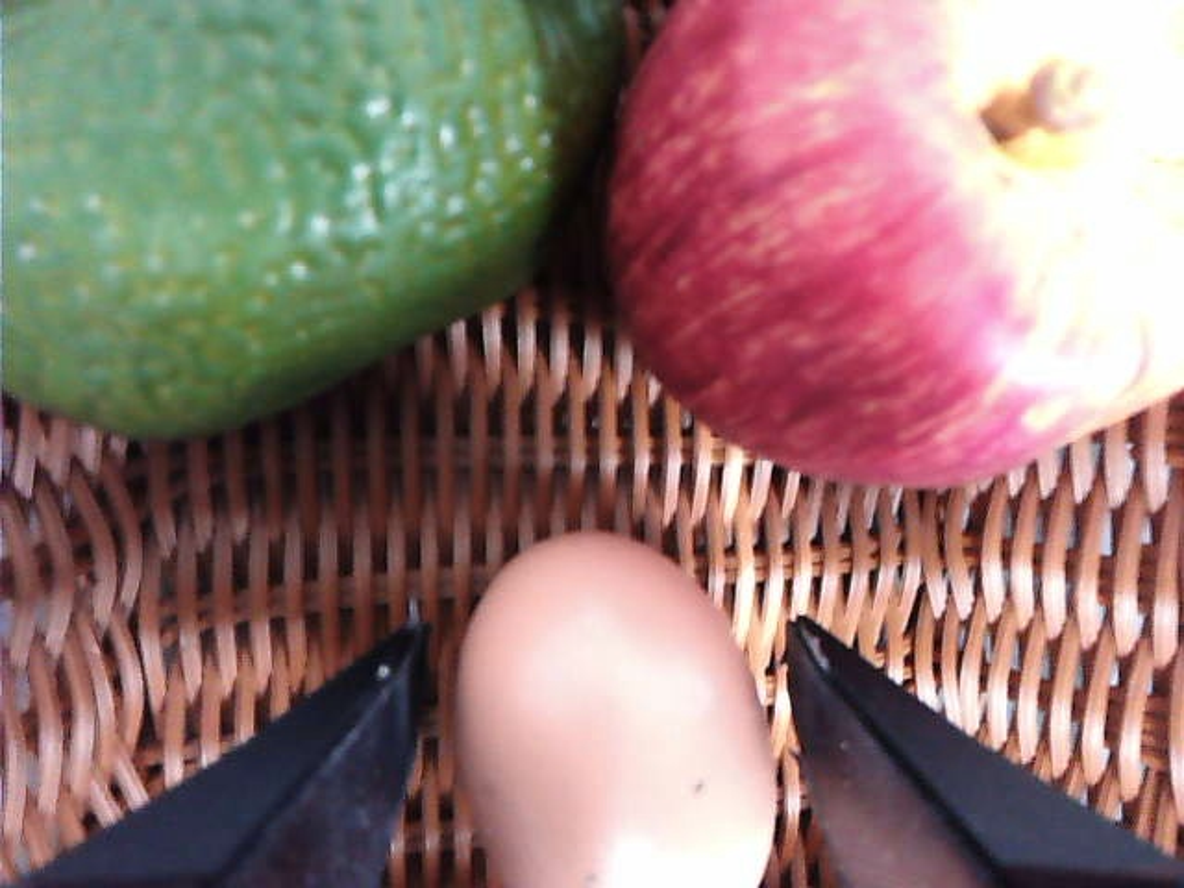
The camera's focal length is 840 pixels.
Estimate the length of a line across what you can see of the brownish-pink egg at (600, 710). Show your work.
True span ≈ 4.1 cm
Edge pixels: (457, 710), (763, 710)
Apparent span = 763 - 457 = 306 px
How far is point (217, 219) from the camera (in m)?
0.075
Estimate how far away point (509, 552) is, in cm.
13.8
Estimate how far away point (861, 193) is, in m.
0.069
